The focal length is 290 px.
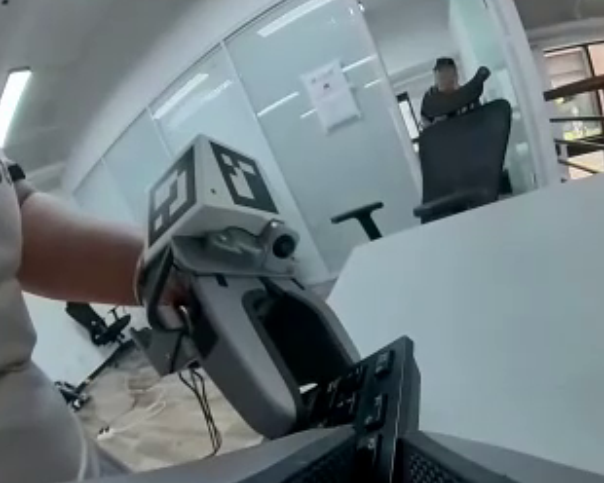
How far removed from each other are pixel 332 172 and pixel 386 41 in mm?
2202

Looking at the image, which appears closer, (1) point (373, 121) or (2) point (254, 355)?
(2) point (254, 355)

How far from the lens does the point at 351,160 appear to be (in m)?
2.20

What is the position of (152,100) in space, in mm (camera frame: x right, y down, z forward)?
(-1458, -1348, 2759)

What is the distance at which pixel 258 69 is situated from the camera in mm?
2249

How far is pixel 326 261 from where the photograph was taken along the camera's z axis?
2614 mm

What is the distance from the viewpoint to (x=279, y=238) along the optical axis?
8.60 inches

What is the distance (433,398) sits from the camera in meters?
0.17

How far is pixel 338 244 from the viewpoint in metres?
2.50

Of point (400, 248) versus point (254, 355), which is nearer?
point (254, 355)

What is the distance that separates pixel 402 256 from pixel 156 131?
3.08 m

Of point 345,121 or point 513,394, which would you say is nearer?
point 513,394

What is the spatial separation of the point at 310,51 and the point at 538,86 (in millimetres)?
1583

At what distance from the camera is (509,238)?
1.074 ft

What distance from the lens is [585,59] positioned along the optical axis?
9.246 ft

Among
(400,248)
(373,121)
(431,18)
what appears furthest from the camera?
(431,18)

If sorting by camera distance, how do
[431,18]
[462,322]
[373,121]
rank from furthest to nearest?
[431,18] > [373,121] > [462,322]

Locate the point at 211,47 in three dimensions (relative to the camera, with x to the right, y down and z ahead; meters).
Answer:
(-0.807, -1.598, 2.344)

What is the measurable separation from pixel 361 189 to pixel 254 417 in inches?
87.19

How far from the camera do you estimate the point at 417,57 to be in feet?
10.33

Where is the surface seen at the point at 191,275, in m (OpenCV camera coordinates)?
(-0.064, 0.019, 0.174)

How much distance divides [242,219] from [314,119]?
2204 mm

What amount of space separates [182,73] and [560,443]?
3.16 m
